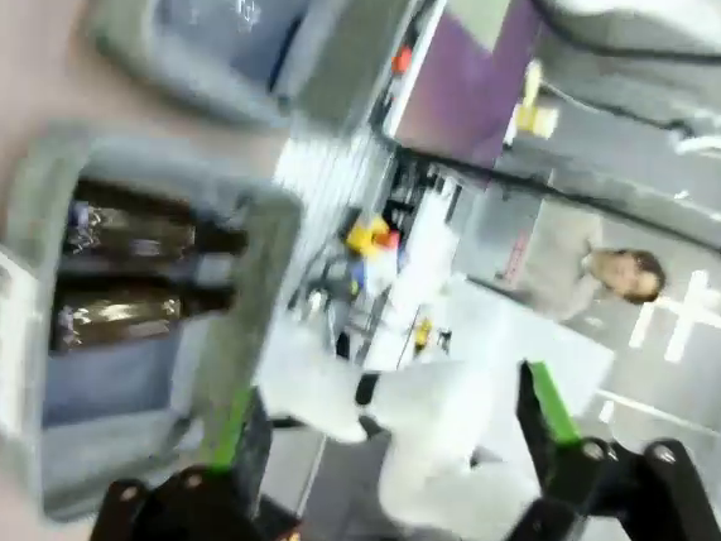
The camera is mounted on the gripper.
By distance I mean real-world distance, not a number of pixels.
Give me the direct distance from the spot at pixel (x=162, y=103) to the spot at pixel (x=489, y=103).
distance from the spot at pixel (x=162, y=103) to the spot at pixel (x=489, y=103) is roughly 99.4cm
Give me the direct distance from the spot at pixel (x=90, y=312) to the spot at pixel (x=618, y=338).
distance from the spot at pixel (x=90, y=312) to the spot at pixel (x=618, y=338) is roughly 298.9cm
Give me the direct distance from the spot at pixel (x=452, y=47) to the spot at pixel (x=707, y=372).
distance from the spot at pixel (x=452, y=47) to the spot at pixel (x=707, y=372) is roughly 273.3cm
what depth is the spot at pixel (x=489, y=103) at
Seen from the camera, the spot at pixel (x=489, y=103) lies at a depth of 112.4cm.
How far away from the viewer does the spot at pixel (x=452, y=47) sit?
Measured from the camera, the spot at pixel (x=452, y=47) is 90.7cm away.
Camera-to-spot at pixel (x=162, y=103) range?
The spot at pixel (x=162, y=103) is at a depth of 32.0cm.
